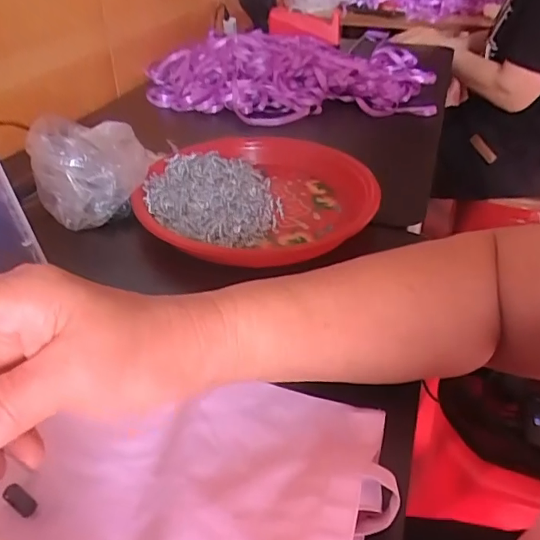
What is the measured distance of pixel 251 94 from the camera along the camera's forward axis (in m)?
0.767

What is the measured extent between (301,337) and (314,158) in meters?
0.360

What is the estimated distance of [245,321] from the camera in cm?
24.9

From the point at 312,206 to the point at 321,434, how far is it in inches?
10.97

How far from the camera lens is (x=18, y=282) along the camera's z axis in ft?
0.646

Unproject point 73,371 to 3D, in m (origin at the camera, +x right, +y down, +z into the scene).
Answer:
(-0.074, 0.038, 0.195)

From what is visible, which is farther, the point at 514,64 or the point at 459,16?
the point at 459,16

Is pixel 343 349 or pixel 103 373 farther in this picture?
pixel 343 349

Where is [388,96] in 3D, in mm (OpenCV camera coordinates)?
(180, -264, 787)

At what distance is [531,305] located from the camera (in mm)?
293

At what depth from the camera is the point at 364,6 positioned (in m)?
1.534

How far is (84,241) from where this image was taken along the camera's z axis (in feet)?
1.721

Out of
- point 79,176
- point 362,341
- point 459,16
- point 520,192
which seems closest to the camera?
point 362,341

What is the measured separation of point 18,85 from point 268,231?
444mm

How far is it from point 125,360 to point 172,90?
0.694 meters

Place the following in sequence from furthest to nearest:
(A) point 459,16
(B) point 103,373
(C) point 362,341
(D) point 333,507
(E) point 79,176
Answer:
(A) point 459,16, (E) point 79,176, (C) point 362,341, (D) point 333,507, (B) point 103,373

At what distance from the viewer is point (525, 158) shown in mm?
1049

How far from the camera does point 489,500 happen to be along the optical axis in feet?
1.966

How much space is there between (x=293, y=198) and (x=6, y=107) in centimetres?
43.9

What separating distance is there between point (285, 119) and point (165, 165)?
0.845ft

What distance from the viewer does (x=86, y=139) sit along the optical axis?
1.844 ft

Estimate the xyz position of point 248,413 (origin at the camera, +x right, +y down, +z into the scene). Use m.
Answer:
(-0.013, 0.087, 0.315)

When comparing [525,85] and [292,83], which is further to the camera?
[525,85]
